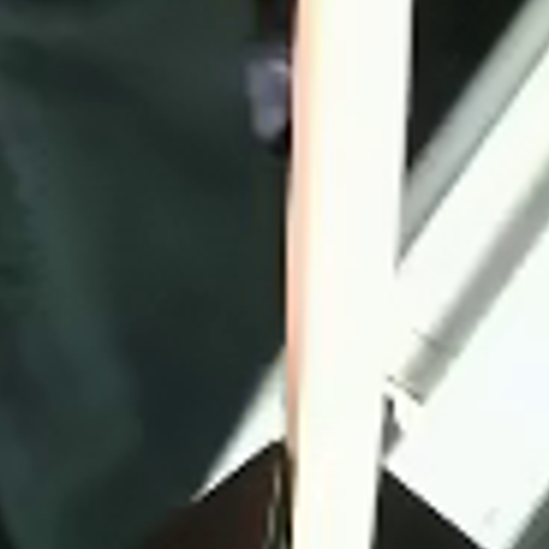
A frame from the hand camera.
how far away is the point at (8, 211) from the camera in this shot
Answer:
The camera is 34.8cm from the point at (8, 211).
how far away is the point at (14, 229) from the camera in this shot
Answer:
The camera is 34.8cm from the point at (14, 229).
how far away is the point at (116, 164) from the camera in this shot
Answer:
The camera is 34.9cm from the point at (116, 164).
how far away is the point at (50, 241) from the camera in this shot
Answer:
The camera is 34.7cm from the point at (50, 241).
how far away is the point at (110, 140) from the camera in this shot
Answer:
The camera is 34.8cm from the point at (110, 140).
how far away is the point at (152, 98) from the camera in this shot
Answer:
The camera is 35.0cm from the point at (152, 98).
